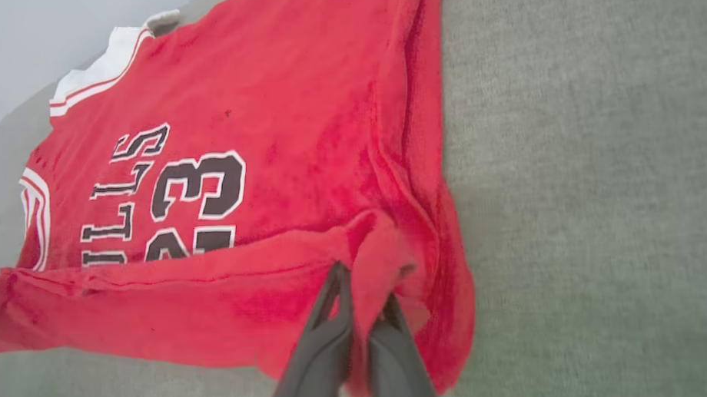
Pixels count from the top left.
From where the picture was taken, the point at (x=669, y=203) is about 13.0 centimeters away.
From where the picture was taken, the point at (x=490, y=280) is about 14.9 centimeters away.
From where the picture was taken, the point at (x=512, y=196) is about 15.4 centimeters away.
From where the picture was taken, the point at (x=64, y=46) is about 63.0 centimeters away.
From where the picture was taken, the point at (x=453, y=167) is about 16.8 centimeters away.
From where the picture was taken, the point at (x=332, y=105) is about 20.6 centimeters away.
